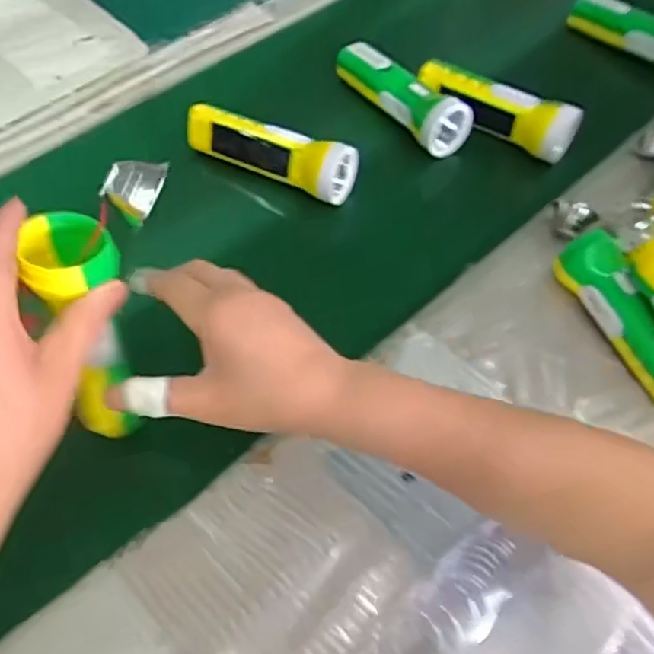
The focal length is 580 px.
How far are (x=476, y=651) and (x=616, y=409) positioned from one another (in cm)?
22.9

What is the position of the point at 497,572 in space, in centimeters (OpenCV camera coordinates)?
(12.0, 17.2, 38.6)

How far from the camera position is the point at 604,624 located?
0.364m

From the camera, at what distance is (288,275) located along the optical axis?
2.081 feet

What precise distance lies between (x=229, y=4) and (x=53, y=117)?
11.07 inches

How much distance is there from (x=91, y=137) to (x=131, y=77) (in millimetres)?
96

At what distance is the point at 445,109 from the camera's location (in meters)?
0.608

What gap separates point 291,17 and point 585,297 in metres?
0.496

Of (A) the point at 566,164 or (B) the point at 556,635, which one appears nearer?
(B) the point at 556,635

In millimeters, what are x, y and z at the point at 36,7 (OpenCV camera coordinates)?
(-347, -375, 754)

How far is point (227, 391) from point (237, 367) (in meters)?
0.016

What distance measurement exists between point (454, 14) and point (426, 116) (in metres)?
0.451

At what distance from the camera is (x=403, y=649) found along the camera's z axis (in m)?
0.352

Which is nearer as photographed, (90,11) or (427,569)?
(427,569)

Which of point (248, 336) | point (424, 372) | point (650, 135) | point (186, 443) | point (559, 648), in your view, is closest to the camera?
point (248, 336)

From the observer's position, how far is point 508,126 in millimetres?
630

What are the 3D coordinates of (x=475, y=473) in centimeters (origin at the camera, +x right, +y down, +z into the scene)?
(8.1, 8.1, 30.9)

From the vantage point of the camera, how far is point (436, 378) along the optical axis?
48.0cm

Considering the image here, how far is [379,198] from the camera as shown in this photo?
632 mm

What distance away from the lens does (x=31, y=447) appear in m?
0.271

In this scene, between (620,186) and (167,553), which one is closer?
(167,553)

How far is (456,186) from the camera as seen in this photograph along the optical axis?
63.9 cm

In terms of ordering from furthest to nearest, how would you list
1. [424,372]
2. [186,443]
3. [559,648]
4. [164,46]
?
[164,46], [186,443], [424,372], [559,648]
